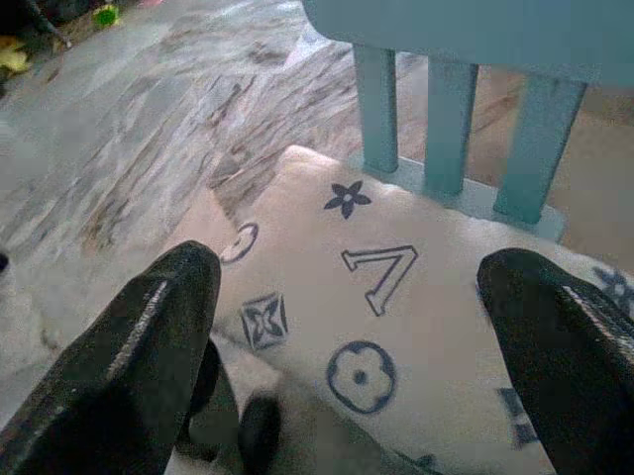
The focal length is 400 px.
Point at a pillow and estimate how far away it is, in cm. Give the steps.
Pixel: (349, 289)
Opposite edges: (364, 429), (455, 211)
Size in the image = sqrt((455 - 364)**2 + (429 - 211)**2) = 236 px
Real size ~ 21.0 cm
Depth = focal length * real size / size in the image = 400 * 21.0 / 236 = 35.6 cm
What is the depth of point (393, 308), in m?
0.342
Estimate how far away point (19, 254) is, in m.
1.125
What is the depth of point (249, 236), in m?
0.437
